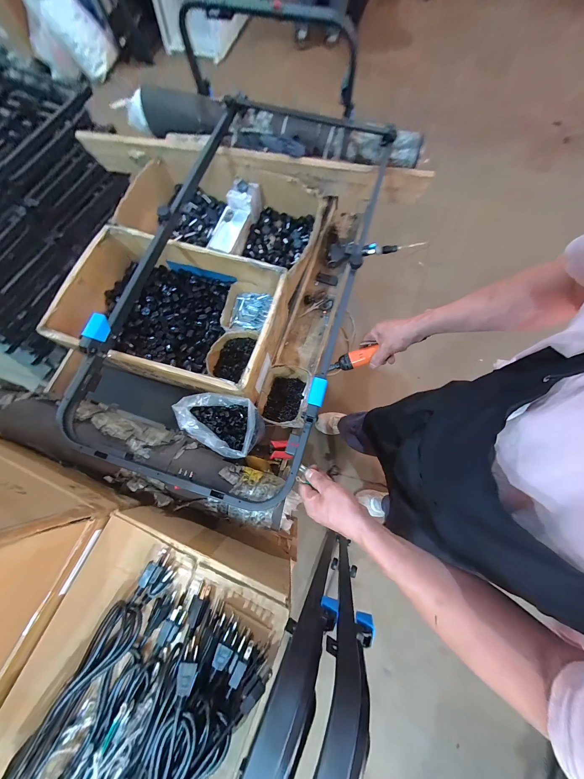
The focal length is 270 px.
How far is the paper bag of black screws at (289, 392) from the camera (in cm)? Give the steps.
Edges: (293, 366), (282, 427)
True size ~ 17.2 cm
Size in pixels = sqrt((293 - 282)**2 + (427 - 366)**2) = 62 px
Depth = focal length * true size / size in pixels = 270 * 17.2 / 62 = 74.9 cm
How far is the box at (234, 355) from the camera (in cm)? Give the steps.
Edges: (239, 331), (219, 379)
True size ~ 14.4 cm
Size in pixels = sqrt((239 - 219)**2 + (379 - 331)**2) = 52 px
Depth = focal length * true size / size in pixels = 270 * 14.4 / 52 = 74.8 cm
